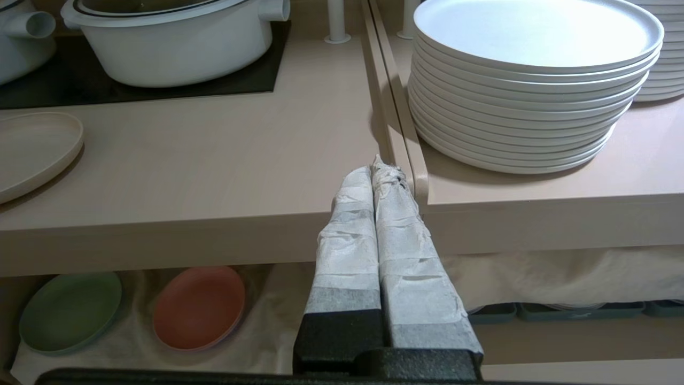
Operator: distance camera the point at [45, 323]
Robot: About 71.0 centimetres.
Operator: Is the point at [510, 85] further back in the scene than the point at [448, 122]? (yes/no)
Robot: no
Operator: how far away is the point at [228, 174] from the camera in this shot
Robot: About 40.0 centimetres.
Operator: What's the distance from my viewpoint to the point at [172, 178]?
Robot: I'd estimate 39.8 centimetres.
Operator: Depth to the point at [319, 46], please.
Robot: Estimated at 66.2 centimetres.
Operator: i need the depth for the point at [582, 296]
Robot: Estimated at 66.0 centimetres.
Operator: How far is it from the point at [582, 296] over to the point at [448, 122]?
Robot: Looks like 54.6 centimetres.
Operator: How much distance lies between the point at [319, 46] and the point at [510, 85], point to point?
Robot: Around 45.3 centimetres, point to point.
